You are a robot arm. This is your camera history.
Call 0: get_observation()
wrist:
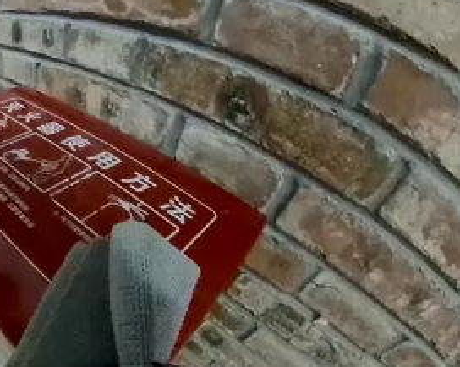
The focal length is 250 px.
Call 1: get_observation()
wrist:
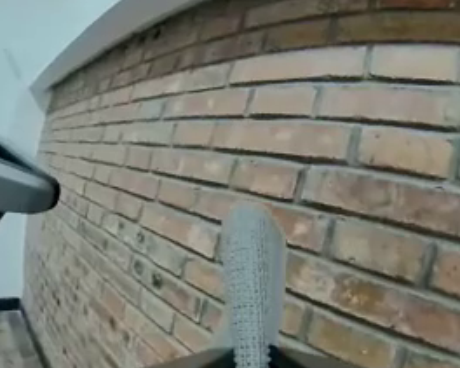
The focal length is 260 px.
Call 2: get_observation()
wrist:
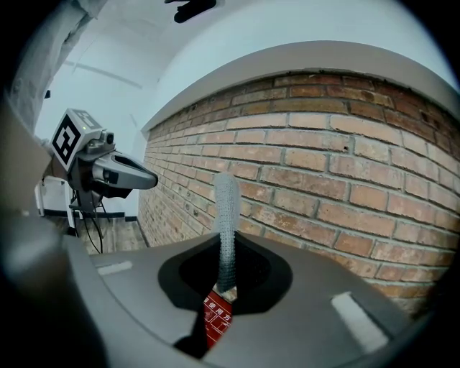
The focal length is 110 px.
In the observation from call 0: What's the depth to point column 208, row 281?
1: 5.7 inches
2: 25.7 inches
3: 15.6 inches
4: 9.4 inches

1

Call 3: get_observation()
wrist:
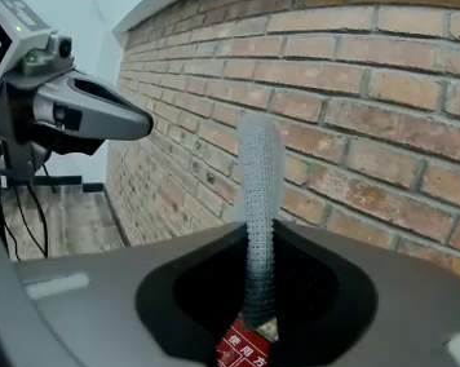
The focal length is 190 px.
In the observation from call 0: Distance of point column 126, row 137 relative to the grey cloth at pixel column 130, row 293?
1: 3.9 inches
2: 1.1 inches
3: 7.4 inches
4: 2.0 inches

3

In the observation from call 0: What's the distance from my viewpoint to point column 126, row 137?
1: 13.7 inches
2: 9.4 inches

2

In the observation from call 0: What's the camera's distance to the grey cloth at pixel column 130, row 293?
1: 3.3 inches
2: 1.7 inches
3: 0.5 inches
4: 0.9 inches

1

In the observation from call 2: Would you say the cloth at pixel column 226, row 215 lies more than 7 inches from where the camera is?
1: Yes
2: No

2

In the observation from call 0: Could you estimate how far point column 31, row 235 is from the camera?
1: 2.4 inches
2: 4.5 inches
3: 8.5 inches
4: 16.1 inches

2

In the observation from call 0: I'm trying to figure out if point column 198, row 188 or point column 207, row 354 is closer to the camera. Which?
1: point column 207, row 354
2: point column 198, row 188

2

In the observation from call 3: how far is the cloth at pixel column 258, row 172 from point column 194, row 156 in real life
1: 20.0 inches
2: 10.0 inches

1

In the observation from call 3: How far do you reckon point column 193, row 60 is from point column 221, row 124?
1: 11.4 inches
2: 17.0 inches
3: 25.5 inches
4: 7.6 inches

1

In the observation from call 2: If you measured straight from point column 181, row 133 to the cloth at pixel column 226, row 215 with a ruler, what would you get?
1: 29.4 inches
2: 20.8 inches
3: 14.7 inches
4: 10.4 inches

1

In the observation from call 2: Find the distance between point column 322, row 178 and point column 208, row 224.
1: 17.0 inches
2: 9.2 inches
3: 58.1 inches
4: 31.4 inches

1

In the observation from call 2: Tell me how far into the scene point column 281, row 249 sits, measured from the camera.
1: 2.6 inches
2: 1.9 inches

1

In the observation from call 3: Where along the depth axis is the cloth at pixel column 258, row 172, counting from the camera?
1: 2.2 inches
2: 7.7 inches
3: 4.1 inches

3

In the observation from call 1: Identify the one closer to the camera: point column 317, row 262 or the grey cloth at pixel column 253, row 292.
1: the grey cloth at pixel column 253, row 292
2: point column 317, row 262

1

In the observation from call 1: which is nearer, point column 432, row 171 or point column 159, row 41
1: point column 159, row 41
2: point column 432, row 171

2

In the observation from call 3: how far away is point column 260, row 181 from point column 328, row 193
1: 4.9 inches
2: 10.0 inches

2

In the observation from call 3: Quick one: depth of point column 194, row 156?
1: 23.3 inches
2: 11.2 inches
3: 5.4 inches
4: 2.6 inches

1

